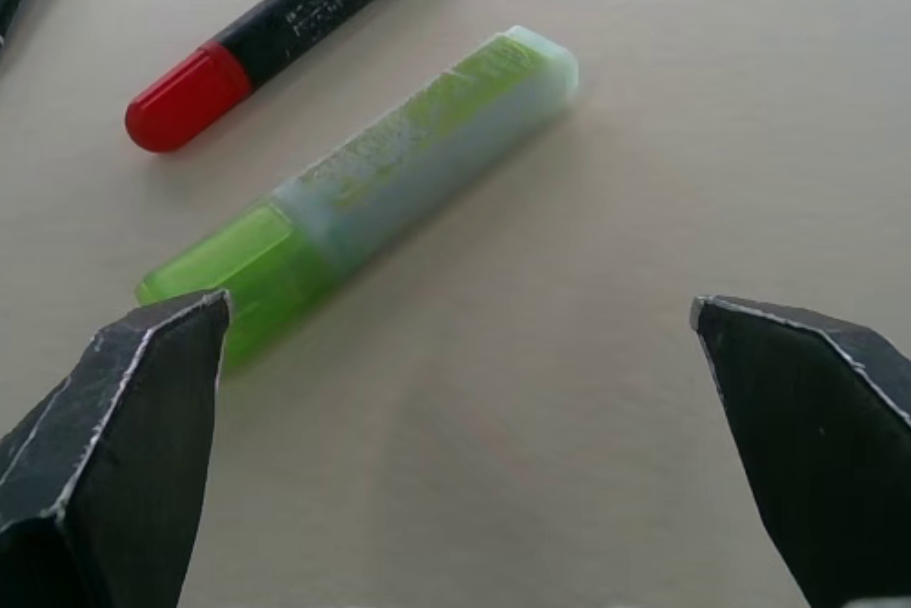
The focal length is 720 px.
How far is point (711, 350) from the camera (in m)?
0.10
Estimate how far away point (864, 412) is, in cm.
6.7
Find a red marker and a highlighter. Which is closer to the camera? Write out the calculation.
Red marker: pixel (230, 66), depth ≈ 19.5 cm
Highlighter: pixel (286, 252), depth ≈ 15.0 cm
Comparison: 15.0 < 19.5
Closer to the camera: highlighter
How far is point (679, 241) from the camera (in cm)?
13.9
